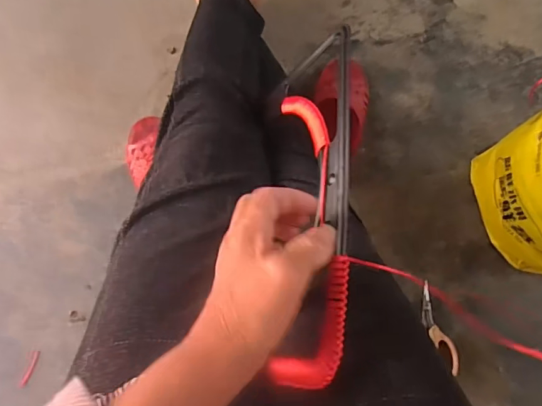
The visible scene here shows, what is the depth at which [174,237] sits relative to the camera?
0.416m

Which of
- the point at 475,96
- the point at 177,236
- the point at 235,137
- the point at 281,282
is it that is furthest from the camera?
the point at 475,96

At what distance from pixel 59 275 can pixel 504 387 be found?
73.9cm

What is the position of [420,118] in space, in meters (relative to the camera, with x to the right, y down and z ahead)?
(0.259, -0.147, 0.773)

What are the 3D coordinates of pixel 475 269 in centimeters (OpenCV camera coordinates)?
(33.3, 10.9, 72.7)

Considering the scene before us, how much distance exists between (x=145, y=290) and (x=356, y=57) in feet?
2.011

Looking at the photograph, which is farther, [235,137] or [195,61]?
[195,61]

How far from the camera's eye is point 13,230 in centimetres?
78.2

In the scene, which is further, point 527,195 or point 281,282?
point 527,195

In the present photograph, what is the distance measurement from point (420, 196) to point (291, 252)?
0.526 meters

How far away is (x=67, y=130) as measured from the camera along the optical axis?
2.664 ft

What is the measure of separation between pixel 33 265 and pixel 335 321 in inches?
25.33

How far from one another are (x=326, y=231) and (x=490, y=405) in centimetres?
51.1

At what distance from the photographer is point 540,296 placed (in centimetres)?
70.7

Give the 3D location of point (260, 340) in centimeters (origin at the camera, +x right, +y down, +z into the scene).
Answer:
(-0.6, 8.3, 27.1)

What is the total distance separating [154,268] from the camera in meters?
0.396

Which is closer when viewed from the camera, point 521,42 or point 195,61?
point 195,61

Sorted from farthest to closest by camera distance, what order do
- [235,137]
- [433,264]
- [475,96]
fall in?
[475,96] → [433,264] → [235,137]

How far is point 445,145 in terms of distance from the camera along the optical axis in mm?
764

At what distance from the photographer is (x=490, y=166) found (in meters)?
0.699

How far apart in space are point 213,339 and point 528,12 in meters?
0.863

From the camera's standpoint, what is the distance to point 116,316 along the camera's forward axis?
37.3cm

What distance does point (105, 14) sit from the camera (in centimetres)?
86.3
